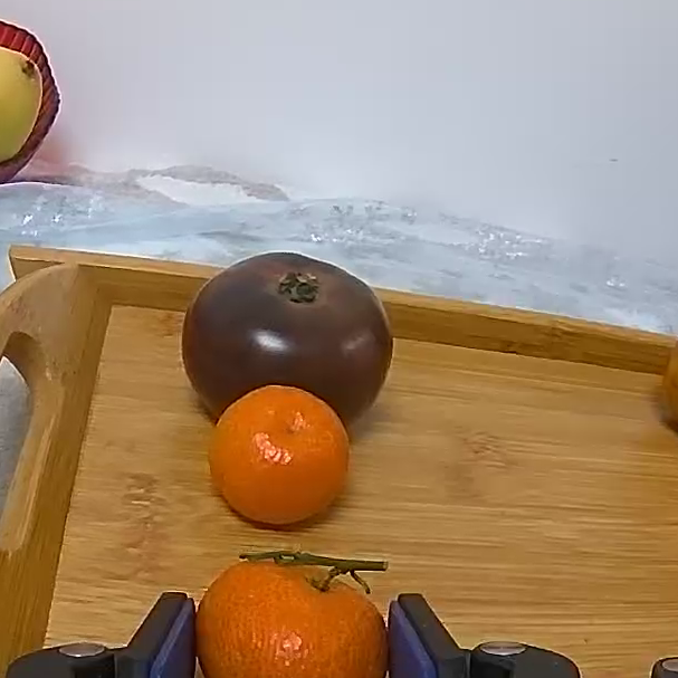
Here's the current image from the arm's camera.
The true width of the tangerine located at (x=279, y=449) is 4cm.
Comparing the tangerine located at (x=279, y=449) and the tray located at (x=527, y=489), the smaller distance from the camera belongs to the tangerine.
